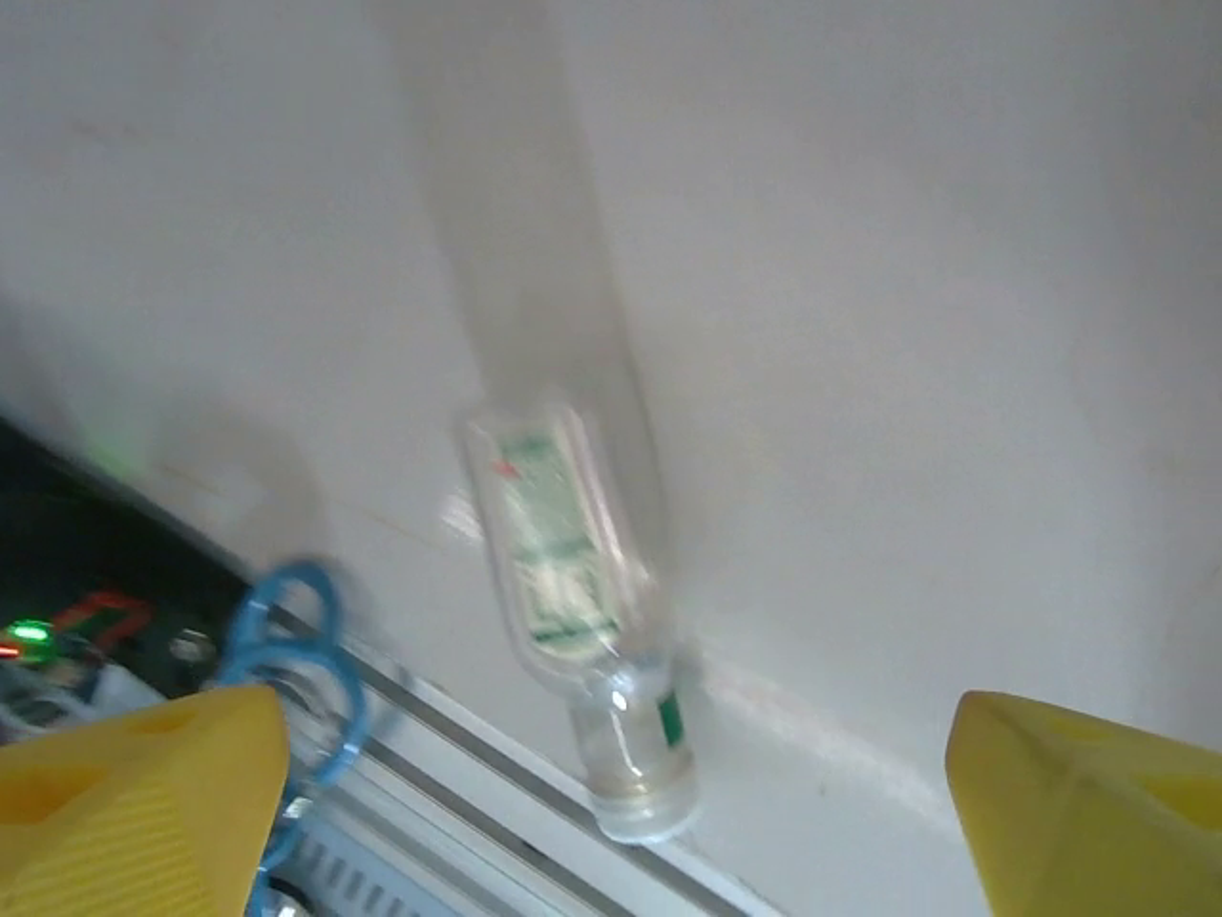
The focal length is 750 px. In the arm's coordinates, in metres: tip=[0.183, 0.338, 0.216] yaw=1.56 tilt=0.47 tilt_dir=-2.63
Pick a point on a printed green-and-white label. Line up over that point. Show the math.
Printed green-and-white label: pixel (558, 562)
Going straight down, the gripper lands at: (740, 514)
Gap right in the picture ≈ -0.057 m
Gap up in the picture ≈ -0.013 m
Picture right, in the arm's axes = (cos(yaw), sin(yaw)) = (cos(1.56), sin(1.56)) = (0.011, 1.000)
Picture up, in the arm's axes = (-sin(yaw), cos(yaw)) = (-1.000, 0.011)
Move = gap right × picture right + gap up × picture up = -0.057 × (0.011, 1.000) + (-0.013) × (-1.000, 0.011) = (0.012, -0.057) m
New position = tip + move = (0.183, 0.338) + (0.012, -0.057) = (0.195, 0.281) m
Length of the move = √(0.012² + (-0.057)²) = 0.058 m
Already lined up (within 0.02 m)? 0.058 ≥ 0.02, so no
